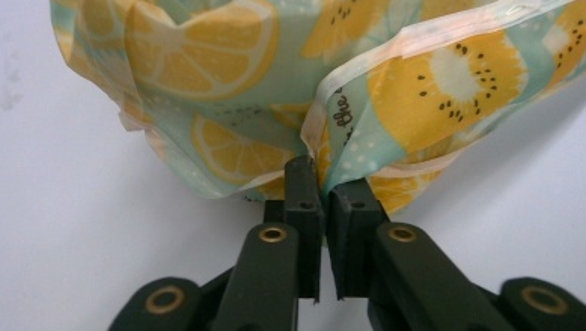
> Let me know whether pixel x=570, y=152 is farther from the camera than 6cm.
yes
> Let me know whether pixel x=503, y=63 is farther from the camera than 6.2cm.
yes
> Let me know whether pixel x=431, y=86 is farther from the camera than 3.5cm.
yes
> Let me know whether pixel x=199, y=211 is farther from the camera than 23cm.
no
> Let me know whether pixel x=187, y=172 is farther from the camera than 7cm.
yes
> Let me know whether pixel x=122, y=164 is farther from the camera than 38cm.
no
